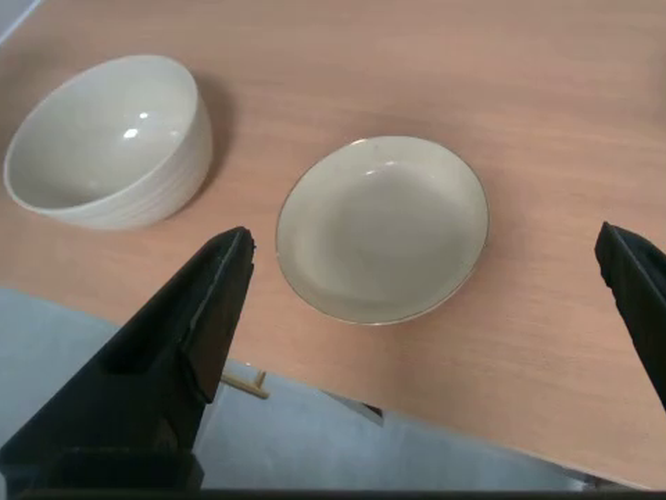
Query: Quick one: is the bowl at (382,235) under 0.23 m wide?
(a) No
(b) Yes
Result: (b) Yes
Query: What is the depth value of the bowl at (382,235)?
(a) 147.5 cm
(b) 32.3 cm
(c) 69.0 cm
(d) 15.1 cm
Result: (b) 32.3 cm
